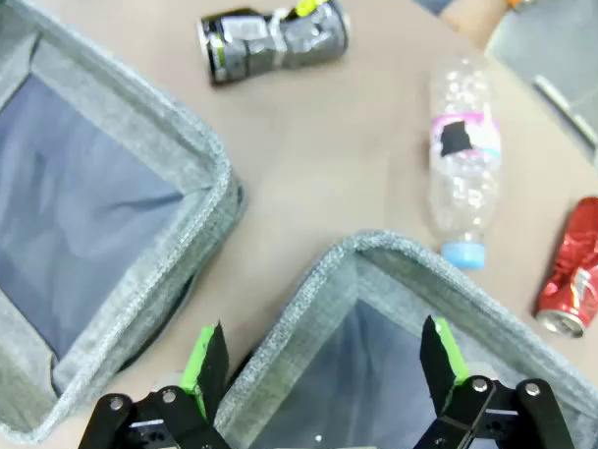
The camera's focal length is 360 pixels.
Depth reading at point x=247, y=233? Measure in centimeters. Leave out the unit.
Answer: 25.1
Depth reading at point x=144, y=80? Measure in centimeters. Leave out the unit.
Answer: 17.6
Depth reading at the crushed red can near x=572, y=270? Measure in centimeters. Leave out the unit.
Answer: 24.4
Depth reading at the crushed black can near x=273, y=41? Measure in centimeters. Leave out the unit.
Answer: 23.3
